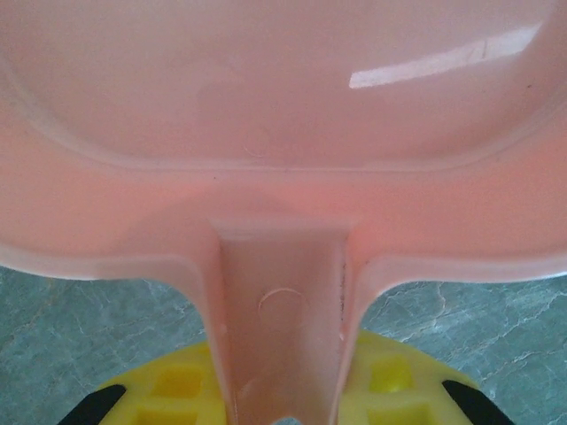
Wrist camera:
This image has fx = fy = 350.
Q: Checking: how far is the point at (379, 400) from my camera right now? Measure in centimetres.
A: around 6.0 centimetres
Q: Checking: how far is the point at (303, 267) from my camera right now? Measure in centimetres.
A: around 6.3 centimetres
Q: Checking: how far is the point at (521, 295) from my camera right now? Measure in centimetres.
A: around 28.1 centimetres
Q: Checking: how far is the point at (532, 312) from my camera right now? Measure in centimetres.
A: around 28.1 centimetres
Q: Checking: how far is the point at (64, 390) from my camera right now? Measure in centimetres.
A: around 32.1 centimetres
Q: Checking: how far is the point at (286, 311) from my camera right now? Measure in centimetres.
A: around 6.7 centimetres
